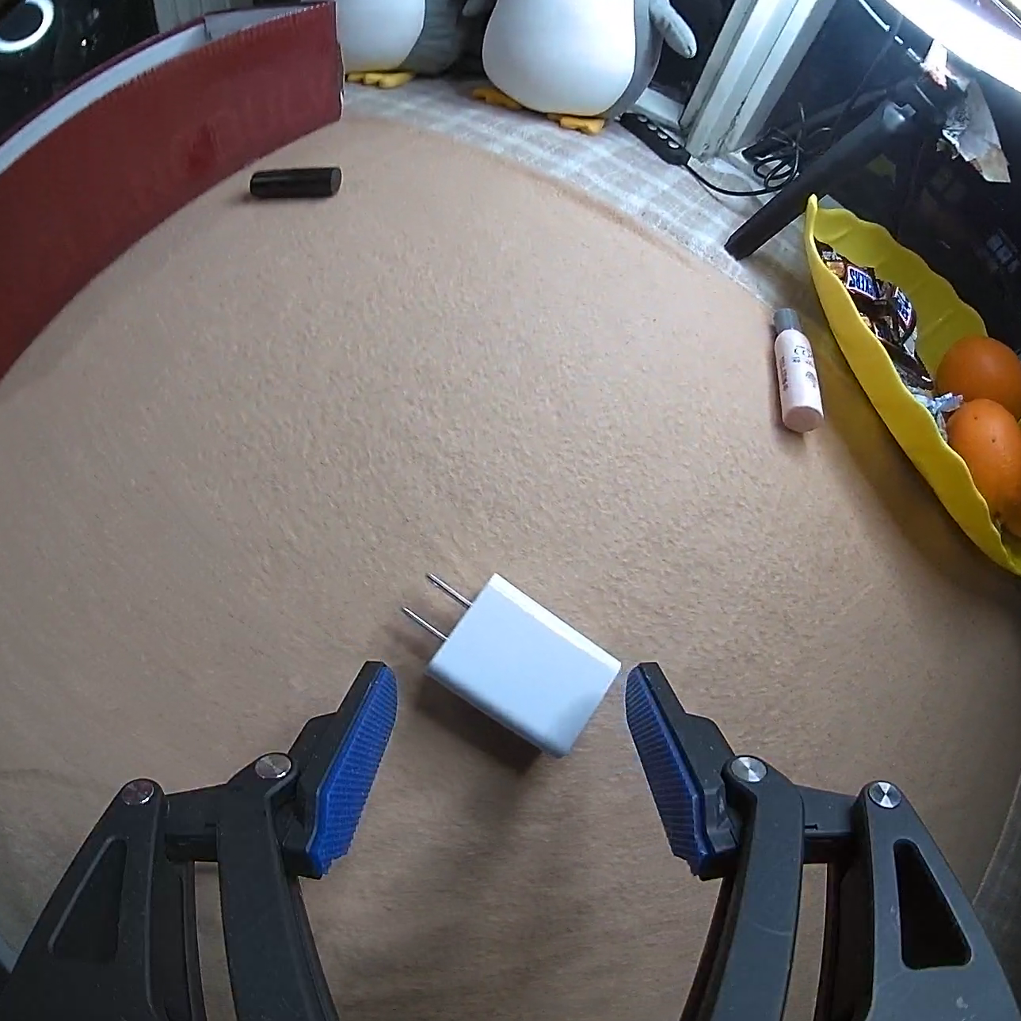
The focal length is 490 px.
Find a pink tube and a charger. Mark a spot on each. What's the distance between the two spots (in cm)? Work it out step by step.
Pink tube: pixel (796, 369), depth ≈ 19.3 cm
Charger: pixel (523, 674), depth ≈ 13.3 cm
Offset in the image plane ≈ 17.8 cm
Depth offset = 19.3 - 13.3 = 6.0 cm
Distance = √(offset in the image plane² + depth offset²) = √(17.8² + 6.0²) = 18.8 cm
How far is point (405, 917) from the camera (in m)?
0.127
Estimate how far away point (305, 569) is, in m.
0.155
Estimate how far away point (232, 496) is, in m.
0.157
